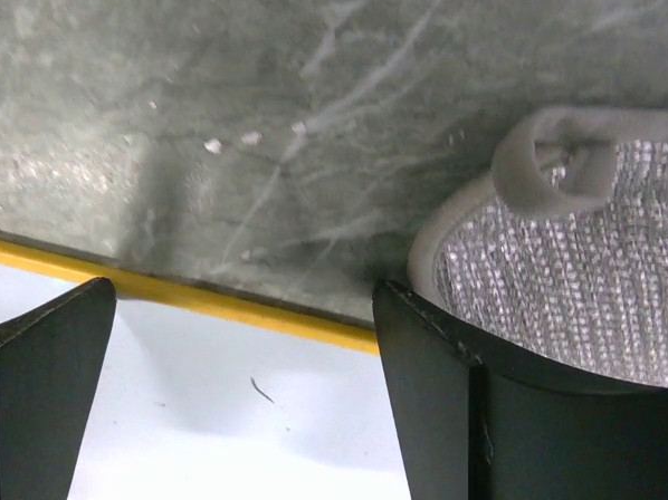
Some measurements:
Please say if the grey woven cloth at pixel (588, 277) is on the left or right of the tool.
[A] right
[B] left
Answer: A
